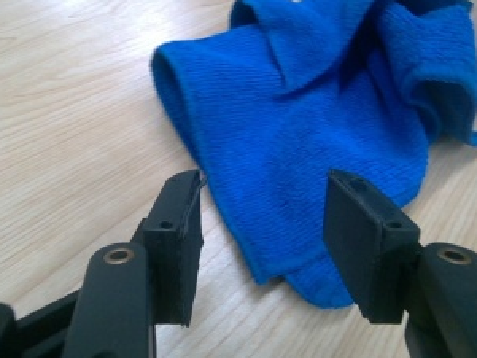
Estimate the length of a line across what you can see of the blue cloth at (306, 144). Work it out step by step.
True size ~ 13.5 cm
Opposite edges: (213, 194), (475, 55)
Apparent size = sqrt((475 - 213)**2 + (194 - 55)**2) = 297 px
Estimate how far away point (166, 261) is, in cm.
7.4
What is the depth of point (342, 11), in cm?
18.1
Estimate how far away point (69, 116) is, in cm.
18.2
